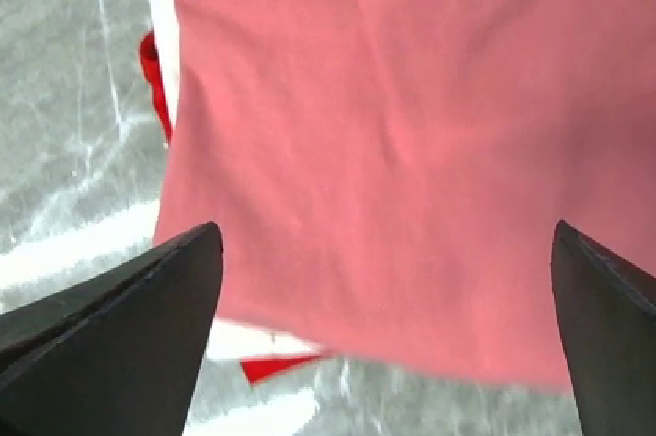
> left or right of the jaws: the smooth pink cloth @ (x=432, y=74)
right
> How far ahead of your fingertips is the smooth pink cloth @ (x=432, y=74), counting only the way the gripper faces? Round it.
11 centimeters
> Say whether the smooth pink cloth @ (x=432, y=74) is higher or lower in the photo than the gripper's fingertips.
higher
